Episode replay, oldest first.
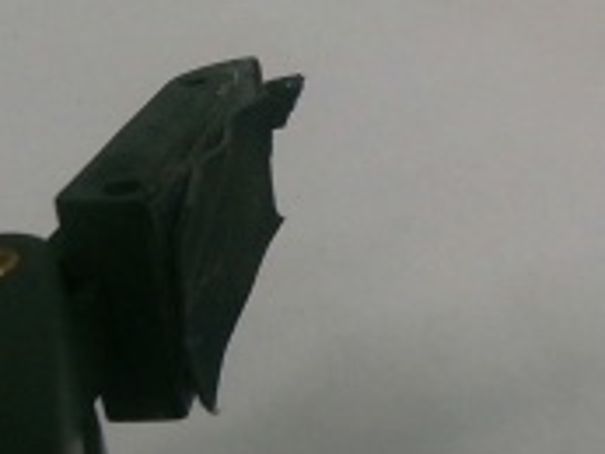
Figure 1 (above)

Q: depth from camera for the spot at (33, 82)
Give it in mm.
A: 204 mm.
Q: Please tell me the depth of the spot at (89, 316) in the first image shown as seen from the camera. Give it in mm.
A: 81 mm.
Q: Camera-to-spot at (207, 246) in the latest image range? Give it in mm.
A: 88 mm.
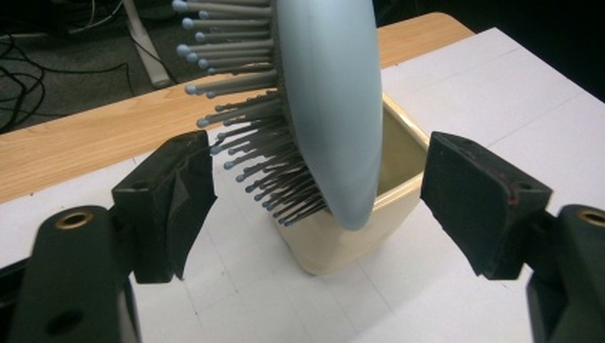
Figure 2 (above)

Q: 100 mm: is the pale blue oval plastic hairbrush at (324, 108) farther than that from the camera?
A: No.
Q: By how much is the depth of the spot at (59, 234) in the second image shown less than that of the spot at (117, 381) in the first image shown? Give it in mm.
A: 22 mm.
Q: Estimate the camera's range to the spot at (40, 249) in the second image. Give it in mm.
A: 61 mm.
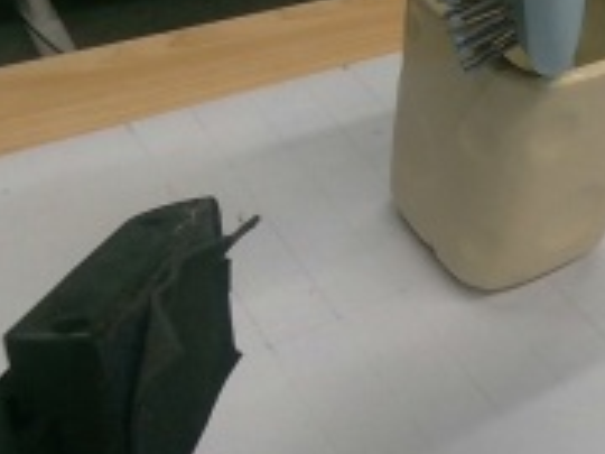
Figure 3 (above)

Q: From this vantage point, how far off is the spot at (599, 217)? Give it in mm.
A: 284 mm.
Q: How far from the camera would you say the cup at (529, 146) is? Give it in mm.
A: 236 mm.
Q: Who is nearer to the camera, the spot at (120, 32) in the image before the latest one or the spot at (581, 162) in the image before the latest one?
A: The spot at (581, 162) in the image before the latest one.
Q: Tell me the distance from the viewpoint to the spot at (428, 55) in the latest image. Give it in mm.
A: 256 mm.
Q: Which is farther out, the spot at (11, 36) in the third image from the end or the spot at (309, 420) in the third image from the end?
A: The spot at (11, 36) in the third image from the end.
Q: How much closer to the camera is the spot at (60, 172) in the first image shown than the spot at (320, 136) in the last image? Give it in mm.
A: 187 mm.
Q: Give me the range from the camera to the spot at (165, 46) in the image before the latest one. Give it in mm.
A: 1413 mm.
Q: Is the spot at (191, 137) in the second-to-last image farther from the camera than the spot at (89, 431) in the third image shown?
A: Yes.
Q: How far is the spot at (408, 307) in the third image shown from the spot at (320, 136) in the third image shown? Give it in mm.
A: 114 mm.
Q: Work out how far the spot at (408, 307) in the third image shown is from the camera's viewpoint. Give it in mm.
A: 295 mm.
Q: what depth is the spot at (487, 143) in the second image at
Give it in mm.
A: 332 mm.
